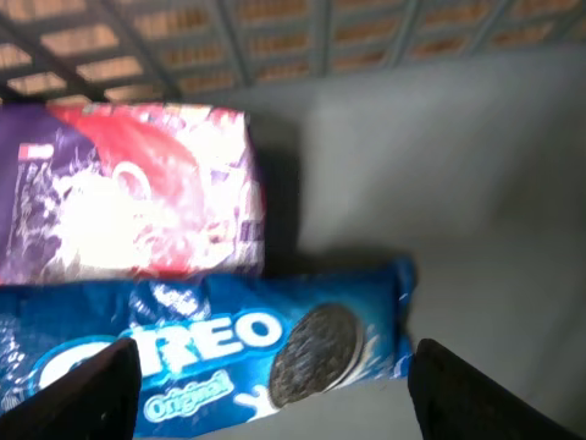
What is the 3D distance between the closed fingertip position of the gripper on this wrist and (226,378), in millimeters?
61

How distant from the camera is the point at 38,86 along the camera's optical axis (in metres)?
0.17

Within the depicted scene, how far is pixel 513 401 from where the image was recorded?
0.218 feet

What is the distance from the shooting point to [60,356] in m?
0.13

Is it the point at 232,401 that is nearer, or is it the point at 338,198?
the point at 232,401

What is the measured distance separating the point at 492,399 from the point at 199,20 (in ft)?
0.47

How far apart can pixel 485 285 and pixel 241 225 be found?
12.8cm

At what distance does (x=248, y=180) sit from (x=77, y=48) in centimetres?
8.2

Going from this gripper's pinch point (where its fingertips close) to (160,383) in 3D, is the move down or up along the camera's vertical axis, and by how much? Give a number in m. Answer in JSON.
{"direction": "down", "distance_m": 0.025}

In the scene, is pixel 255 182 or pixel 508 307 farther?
pixel 508 307

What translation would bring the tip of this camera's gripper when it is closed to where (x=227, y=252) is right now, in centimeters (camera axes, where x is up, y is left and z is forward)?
(2.1, 2.0, 6.4)

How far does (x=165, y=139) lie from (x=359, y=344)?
118 millimetres

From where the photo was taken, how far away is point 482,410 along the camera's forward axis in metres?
0.07

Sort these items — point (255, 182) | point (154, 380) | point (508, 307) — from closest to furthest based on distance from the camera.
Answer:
1. point (154, 380)
2. point (255, 182)
3. point (508, 307)

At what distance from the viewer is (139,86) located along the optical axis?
0.18 metres

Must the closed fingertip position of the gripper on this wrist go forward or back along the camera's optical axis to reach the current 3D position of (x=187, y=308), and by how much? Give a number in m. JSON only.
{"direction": "forward", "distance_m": 0.051}

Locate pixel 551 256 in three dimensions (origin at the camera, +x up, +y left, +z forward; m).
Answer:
(-0.018, -0.128, 0.202)

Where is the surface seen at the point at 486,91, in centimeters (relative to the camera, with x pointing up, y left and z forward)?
(6.6, -9.8, 20.6)

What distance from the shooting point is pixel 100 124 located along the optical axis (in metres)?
0.16

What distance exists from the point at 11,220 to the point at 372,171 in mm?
166

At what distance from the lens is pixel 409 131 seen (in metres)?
0.21

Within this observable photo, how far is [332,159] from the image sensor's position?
0.21 m

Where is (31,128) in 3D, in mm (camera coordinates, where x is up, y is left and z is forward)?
(38, 110, 160)

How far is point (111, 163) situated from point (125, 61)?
0.04 m

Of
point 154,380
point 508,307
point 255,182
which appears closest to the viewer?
point 154,380

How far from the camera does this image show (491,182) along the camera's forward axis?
20.5cm

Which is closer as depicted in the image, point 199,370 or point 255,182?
point 199,370
